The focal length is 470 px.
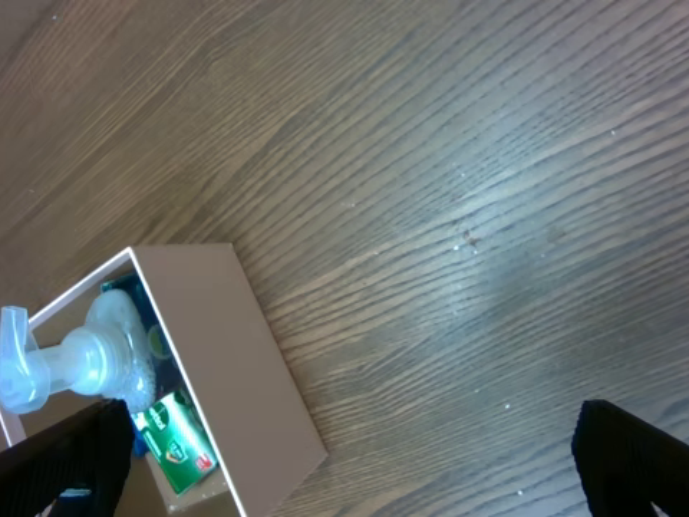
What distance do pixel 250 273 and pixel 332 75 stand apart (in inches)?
6.59

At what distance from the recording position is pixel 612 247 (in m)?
0.278

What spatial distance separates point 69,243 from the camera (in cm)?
46.6

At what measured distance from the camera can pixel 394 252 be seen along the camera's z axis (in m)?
0.333

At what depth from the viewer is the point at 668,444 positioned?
70 millimetres

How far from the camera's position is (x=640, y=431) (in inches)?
2.91

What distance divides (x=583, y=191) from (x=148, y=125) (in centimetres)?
36.0

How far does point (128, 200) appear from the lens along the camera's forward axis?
433mm

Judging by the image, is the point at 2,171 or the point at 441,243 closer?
the point at 441,243

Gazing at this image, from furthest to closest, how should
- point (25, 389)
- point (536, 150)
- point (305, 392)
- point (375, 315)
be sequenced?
point (305, 392) > point (375, 315) > point (536, 150) > point (25, 389)

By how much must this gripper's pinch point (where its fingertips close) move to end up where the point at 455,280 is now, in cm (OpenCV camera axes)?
(7.5, -1.9, 22.1)

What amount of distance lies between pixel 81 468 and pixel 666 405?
12.04 inches

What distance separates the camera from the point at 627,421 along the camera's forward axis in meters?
0.078

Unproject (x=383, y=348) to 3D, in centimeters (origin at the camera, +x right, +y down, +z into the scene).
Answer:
(2.9, 6.5, 33.8)

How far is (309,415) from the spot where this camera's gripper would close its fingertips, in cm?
28.1

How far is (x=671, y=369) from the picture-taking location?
269 mm

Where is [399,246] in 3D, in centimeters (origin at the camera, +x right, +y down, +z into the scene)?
(3.9, -0.9, 33.1)

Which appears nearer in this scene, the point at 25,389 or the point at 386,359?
the point at 25,389

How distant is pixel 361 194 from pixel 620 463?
0.278 m

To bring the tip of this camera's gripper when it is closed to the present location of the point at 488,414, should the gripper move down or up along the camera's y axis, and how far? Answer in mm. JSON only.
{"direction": "down", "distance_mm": 70}

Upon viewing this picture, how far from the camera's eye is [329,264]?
0.353 m

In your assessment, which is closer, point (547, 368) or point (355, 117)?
point (547, 368)

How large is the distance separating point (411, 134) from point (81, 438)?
0.938 ft

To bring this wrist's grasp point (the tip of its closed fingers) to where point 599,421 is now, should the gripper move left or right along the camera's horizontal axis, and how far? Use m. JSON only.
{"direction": "right", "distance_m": 0.046}

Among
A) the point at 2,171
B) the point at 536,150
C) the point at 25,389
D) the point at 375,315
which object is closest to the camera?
the point at 25,389

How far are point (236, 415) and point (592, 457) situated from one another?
24.6 centimetres

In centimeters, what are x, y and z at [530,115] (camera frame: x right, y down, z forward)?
(11.8, -9.1, 29.3)
